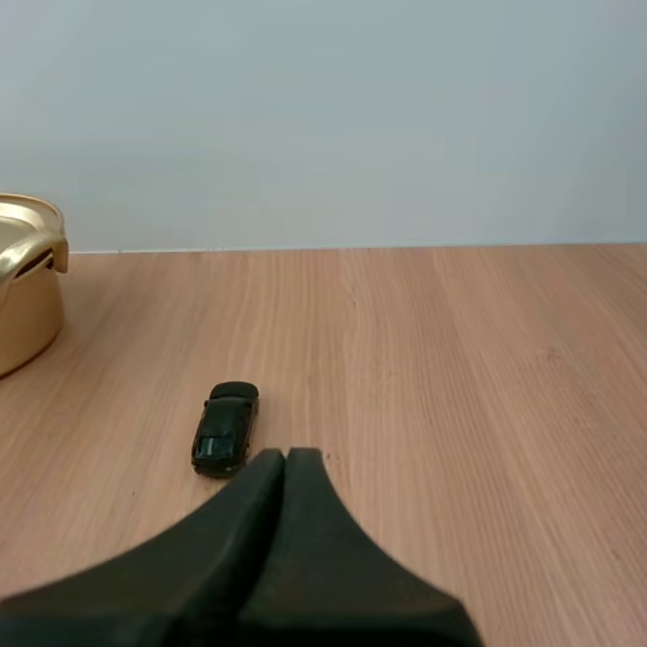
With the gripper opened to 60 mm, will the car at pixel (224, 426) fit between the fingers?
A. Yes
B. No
A. Yes
